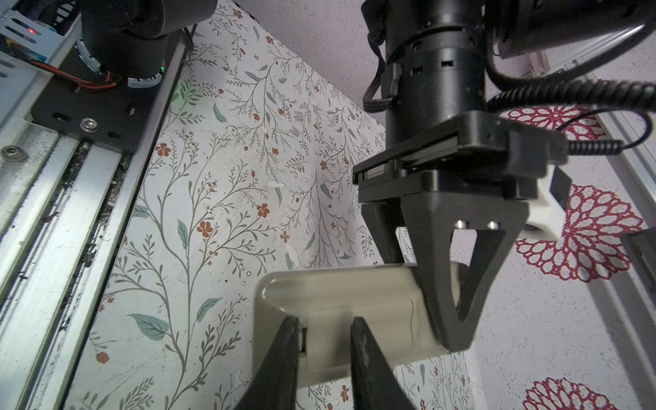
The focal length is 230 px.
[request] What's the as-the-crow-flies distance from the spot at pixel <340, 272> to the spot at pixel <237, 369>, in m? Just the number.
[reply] 0.201
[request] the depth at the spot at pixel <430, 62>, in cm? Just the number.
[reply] 12.2
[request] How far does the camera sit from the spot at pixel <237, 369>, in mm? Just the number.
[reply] 232
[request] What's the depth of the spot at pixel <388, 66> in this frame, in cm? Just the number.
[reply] 13.8
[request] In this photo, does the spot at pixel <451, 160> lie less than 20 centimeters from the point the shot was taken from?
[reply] yes
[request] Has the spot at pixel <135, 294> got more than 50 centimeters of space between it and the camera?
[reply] no
